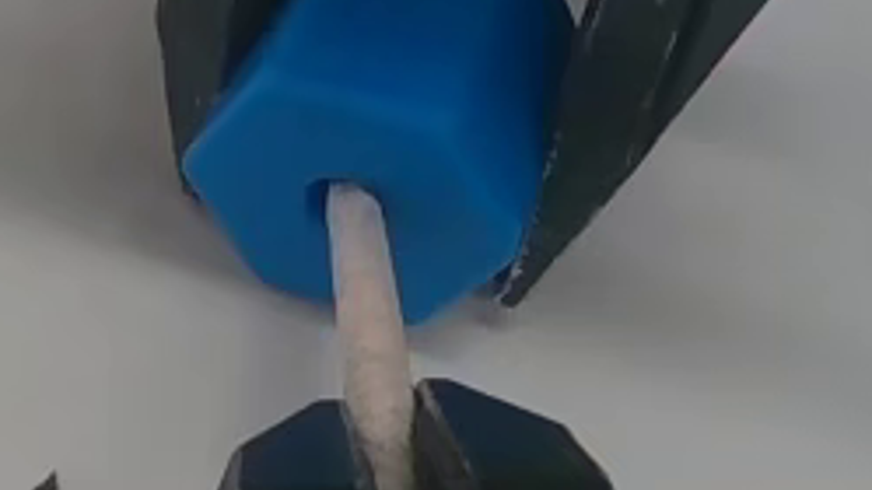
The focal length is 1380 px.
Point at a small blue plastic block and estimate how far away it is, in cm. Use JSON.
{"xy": [407, 68], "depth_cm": 11.1}
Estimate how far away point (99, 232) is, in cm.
12.9
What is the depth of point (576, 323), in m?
0.131
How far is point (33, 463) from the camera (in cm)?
11.4
